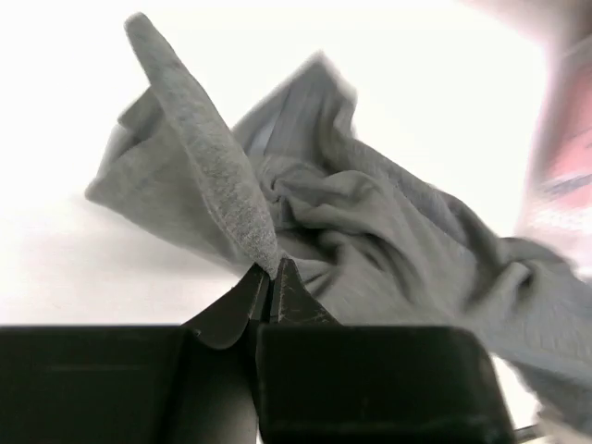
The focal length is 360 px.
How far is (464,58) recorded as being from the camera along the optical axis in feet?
1.390

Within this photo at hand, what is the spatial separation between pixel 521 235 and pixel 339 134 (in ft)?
1.207

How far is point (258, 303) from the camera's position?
0.094m

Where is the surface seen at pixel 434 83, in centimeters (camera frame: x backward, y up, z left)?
(-41.7, 16.4, -16.9)

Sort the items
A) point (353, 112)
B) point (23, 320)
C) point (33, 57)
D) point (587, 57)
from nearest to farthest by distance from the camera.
point (33, 57), point (23, 320), point (353, 112), point (587, 57)

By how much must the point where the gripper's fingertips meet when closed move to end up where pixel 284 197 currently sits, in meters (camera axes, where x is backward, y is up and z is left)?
(-0.173, 0.041, -0.001)

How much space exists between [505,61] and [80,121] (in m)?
0.483

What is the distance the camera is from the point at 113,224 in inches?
12.86

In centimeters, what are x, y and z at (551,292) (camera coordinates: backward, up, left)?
(-39.4, -7.5, -28.9)

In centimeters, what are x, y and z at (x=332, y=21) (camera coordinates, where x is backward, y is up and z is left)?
(-35.4, 20.0, -4.3)

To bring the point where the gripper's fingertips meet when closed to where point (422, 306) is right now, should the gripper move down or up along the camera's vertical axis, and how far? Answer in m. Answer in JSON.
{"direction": "down", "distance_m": 0.061}

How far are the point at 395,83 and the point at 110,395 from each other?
42.7cm

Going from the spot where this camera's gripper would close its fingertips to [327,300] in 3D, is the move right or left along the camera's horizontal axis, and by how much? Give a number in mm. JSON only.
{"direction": "right", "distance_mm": 37}

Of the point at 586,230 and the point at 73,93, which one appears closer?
the point at 73,93

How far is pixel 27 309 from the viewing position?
0.318 meters

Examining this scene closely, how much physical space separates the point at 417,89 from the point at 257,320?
402 mm

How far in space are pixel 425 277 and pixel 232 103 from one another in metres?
0.247

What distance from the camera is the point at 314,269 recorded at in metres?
0.305

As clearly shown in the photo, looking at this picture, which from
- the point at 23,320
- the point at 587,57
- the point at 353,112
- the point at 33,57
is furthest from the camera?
the point at 587,57

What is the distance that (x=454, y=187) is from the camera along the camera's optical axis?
46.9 cm

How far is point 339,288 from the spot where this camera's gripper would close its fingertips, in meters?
0.167

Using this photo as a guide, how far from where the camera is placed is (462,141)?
1.493ft

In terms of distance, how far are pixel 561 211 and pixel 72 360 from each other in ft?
2.101

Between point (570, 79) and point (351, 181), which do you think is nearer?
point (351, 181)

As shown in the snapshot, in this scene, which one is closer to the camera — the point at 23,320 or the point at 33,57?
the point at 33,57

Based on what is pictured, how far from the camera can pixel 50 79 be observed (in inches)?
11.14

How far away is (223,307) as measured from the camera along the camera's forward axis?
0.092m
